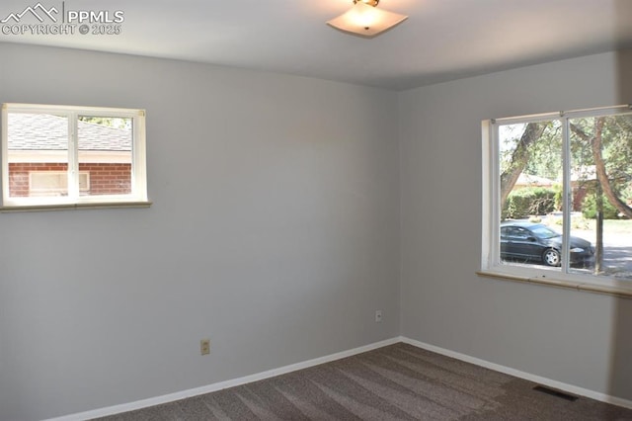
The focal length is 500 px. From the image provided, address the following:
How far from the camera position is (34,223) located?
120 inches

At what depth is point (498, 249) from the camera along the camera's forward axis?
4.13 meters

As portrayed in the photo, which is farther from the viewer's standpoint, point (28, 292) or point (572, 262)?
point (572, 262)

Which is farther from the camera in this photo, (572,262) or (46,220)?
(572,262)

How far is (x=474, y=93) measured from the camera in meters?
4.14

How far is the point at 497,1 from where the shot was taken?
2.39 metres

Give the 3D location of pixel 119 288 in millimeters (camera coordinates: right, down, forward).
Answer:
(-1302, 515, 3312)

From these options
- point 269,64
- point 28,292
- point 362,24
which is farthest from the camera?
point 269,64

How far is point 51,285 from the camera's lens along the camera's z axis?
10.2ft

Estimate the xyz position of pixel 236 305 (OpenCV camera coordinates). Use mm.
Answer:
(-605, 725, 3793)

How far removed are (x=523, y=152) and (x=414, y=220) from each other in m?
1.16

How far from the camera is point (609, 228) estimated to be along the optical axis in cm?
347

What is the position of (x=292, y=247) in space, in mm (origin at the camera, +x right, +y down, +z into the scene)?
(-190, 303, 4086)

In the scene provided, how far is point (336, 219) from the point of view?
14.3ft

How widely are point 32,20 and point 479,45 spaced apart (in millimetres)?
2585

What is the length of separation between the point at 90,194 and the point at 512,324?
3.27 metres

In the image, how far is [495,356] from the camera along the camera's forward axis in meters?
4.06

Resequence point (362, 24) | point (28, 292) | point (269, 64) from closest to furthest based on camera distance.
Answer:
point (362, 24) < point (28, 292) < point (269, 64)

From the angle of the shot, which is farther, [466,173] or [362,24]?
[466,173]

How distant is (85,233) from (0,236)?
461mm

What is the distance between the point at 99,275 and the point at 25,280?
416 mm

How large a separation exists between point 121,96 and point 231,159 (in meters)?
0.88

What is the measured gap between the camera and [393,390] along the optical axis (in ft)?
12.0
